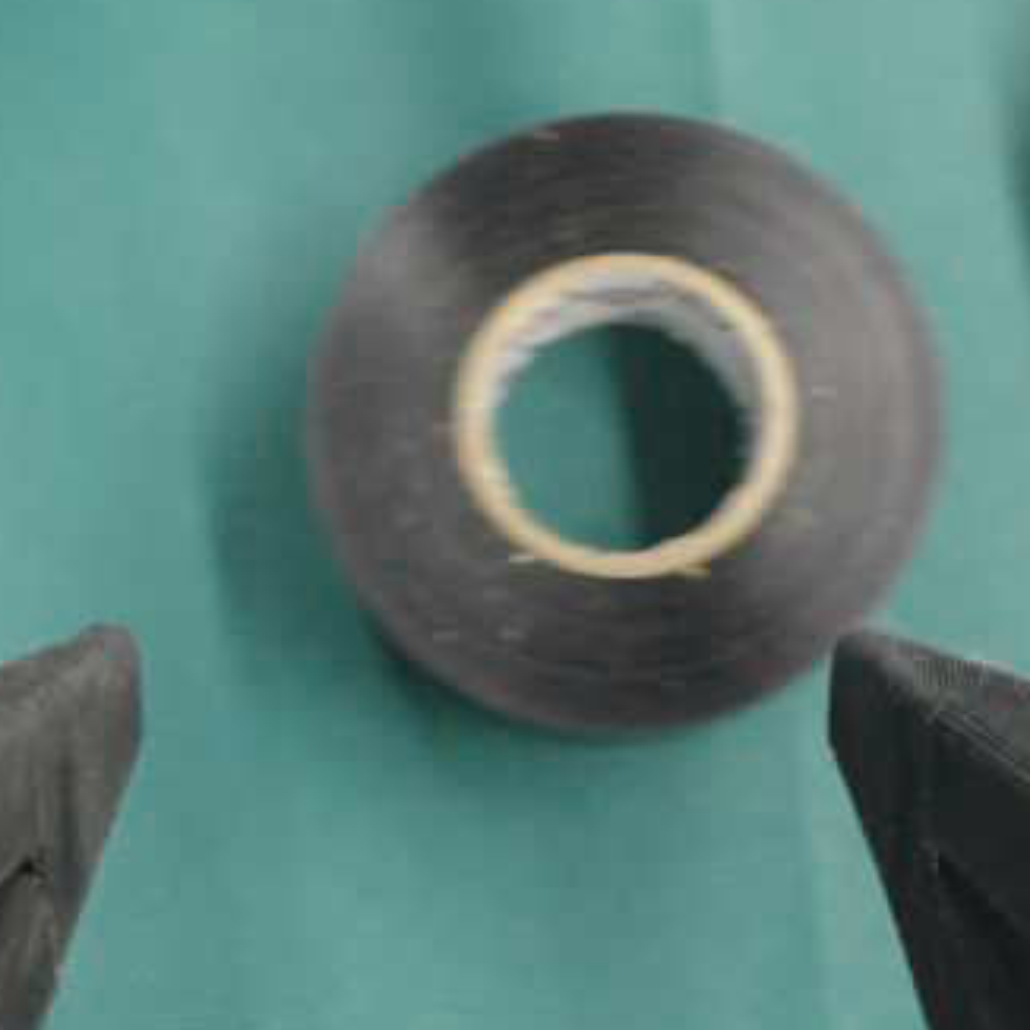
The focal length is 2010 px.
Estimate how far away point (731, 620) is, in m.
0.216
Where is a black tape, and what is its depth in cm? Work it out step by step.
Pixel: (554, 642)
Opposite edges: (346, 560), (902, 282)
Size in pixels = sqrt((902 - 346)^2 + (560 - 282)^2) = 622 px
Actual size: about 6.9 cm
Distance = focal length * actual size / size in pixels = 2010 * 6.9 / 622 = 22.3 cm
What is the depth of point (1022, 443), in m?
0.237
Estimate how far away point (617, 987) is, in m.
0.226
